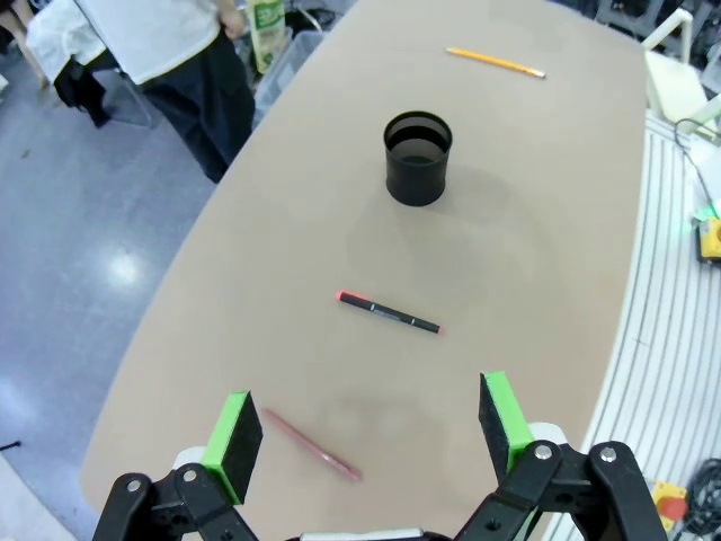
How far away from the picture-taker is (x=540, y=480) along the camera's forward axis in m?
0.088

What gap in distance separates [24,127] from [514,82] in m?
3.285

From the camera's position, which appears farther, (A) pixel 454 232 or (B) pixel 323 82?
(B) pixel 323 82

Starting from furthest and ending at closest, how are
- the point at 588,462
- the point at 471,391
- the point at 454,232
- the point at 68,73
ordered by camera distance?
1. the point at 68,73
2. the point at 454,232
3. the point at 471,391
4. the point at 588,462

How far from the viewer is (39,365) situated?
1.538 metres

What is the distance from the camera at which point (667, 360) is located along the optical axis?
56.3 cm

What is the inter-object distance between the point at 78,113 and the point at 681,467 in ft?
10.512

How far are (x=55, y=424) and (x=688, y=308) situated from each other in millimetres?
2300

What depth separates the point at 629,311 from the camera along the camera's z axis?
1.962ft

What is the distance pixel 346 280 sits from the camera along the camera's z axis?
1.706 ft

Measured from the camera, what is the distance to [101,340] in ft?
5.060

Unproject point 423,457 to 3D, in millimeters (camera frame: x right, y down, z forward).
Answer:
(69, 206, 443)

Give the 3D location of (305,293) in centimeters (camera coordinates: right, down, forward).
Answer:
(-7.4, 1.8, 51.9)

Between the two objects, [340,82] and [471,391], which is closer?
[471,391]

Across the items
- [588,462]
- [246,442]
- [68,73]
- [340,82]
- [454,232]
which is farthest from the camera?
[68,73]

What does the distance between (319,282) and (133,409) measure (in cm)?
32.0

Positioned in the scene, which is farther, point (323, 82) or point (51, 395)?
point (51, 395)

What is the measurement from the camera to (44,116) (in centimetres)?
213.1

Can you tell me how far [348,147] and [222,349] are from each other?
33.9 cm

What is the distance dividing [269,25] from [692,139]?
1.729 m

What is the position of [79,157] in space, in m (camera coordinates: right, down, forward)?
(-1.660, -0.715, 1.910)

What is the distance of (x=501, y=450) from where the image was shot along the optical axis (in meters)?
0.112

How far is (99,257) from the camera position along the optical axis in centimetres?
167.0
